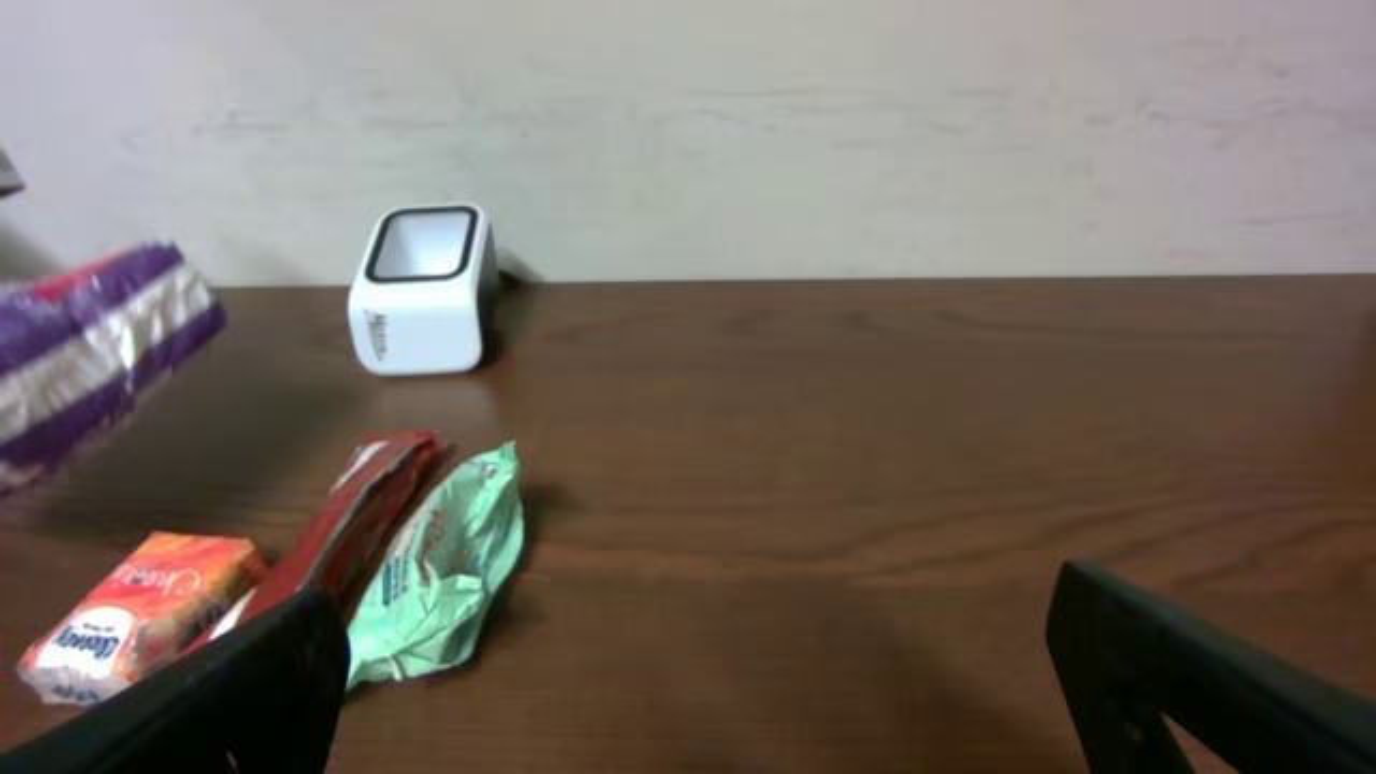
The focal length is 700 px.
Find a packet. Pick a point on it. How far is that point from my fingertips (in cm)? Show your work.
Where the fingertips would meet: pixel (680, 640), depth ≈ 9.5 cm
Packet: pixel (452, 555), depth ≈ 28.8 cm
Forward = object depth - fingertip depth = 28.8 - 9.5 = 19.3 cm
Right of the fingertips ≈ -9.4 cm
Down from the fingertips ≈ 3.6 cm
Straight-line distance = √(forward² + right² + down²) = √(19.3² + (-9.4)² + 3.6²) = 21.8 cm
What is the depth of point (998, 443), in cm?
39.2
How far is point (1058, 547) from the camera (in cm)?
32.4
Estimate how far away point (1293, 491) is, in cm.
34.8
